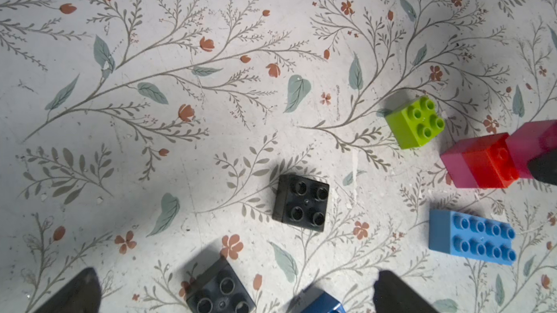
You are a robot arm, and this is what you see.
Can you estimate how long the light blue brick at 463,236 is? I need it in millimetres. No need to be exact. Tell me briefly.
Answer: I make the light blue brick at 463,236 about 69 mm.
